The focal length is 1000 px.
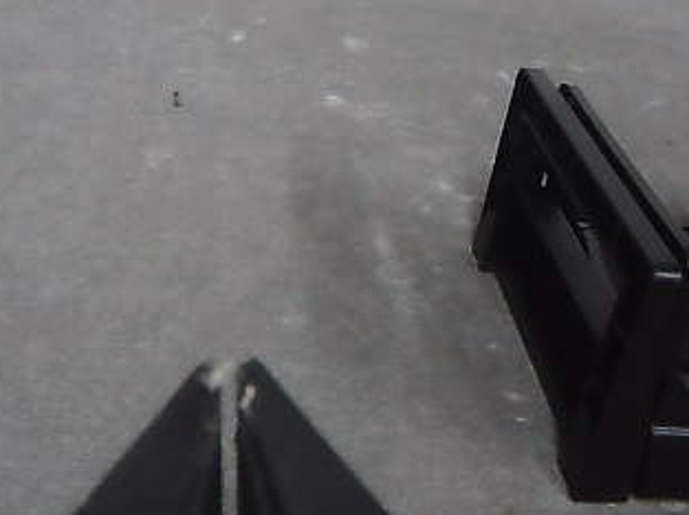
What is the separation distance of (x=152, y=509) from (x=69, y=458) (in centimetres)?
20.2

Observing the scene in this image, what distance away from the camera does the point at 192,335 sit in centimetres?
32.7

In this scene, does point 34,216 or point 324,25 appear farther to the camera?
point 324,25

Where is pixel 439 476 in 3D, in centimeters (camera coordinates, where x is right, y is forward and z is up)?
(2.6, 29.5, -6.1)

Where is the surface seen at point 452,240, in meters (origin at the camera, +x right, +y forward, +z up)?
(0.041, 0.395, 0.007)

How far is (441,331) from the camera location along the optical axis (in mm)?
349

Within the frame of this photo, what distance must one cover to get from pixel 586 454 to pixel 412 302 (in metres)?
0.088

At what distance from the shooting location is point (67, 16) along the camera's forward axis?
522 millimetres

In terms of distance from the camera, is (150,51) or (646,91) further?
(646,91)

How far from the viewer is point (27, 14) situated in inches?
20.42

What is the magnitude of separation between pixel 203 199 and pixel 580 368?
0.160m

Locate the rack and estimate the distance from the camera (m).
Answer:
(654, 311), 0.261 m

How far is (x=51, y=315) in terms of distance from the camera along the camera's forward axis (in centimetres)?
32.5

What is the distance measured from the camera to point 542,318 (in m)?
0.336

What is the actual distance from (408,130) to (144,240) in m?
0.153

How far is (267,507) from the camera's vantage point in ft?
0.305

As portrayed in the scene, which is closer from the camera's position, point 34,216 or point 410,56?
point 34,216

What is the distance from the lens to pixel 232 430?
29.3 cm
